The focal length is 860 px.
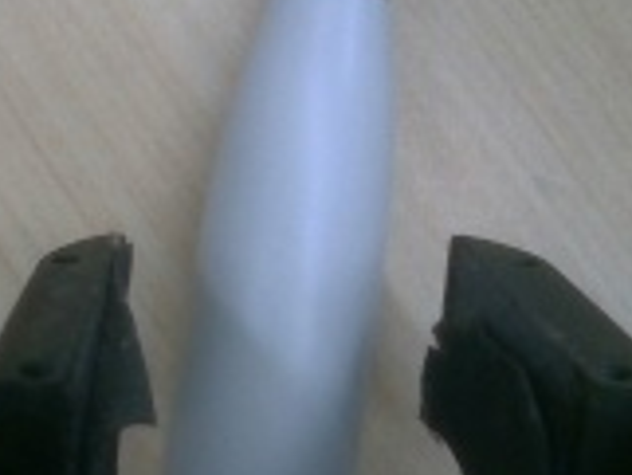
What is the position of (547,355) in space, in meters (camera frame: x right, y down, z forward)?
(0.020, 0.011, 0.080)

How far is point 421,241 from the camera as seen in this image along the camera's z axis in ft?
0.436

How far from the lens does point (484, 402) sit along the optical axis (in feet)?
0.293

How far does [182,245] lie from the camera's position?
5.00 inches

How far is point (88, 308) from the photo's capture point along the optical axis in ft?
0.262

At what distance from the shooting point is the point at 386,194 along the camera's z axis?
0.112m

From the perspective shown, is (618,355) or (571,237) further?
(571,237)

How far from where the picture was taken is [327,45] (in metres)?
0.116

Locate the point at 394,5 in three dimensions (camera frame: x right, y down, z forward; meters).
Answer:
(0.012, -0.036, 0.134)

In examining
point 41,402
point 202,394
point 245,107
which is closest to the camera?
point 41,402

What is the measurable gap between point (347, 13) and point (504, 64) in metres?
0.031

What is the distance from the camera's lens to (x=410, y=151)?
5.24 inches

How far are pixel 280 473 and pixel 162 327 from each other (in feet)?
0.101

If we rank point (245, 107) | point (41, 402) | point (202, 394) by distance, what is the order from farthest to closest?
1. point (245, 107)
2. point (202, 394)
3. point (41, 402)

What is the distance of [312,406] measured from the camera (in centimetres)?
10.7

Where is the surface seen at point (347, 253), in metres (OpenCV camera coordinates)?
(0.004, 0.002, 0.113)

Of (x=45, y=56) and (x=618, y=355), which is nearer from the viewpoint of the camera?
(x=618, y=355)

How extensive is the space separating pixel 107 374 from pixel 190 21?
0.215 ft

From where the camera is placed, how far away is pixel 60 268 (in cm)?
8.9

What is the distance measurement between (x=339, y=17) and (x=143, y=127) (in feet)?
0.109

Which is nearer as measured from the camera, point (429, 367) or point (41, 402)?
point (41, 402)
